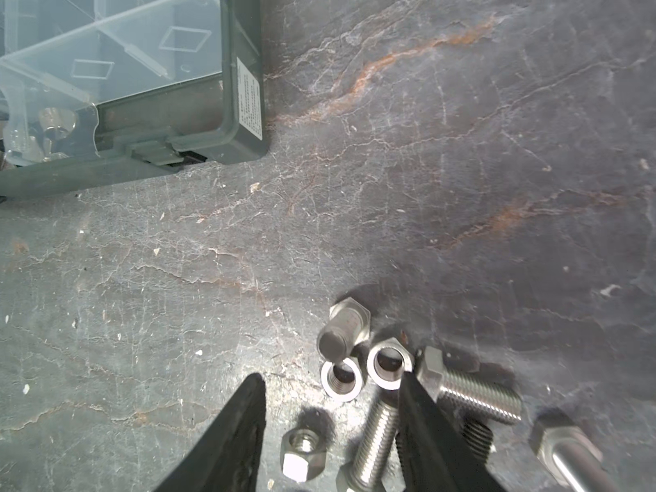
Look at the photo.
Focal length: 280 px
(1) Tell me which of pixel (62, 393) and pixel (547, 415) is more distant from the lens. Format: JSON
Solution: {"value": "pixel (62, 393)"}
(2) Say how far pixel (435, 62) is from pixel (62, 393). Measure in cm. Format: JSON
Solution: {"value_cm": 35.2}
(3) What's the length of the vector from pixel (633, 19) to pixel (549, 192)? Measure in cm. Format: JSON
Solution: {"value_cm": 8.9}
(4) If I'm looking through this camera, how far away is pixel (538, 244)? Measure in cm. Format: JSON
Solution: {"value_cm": 14.2}
(5) Please estimate how far pixel (547, 415) lies from pixel (538, 244). Measure in cm. Format: JSON
Solution: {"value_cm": 8.0}
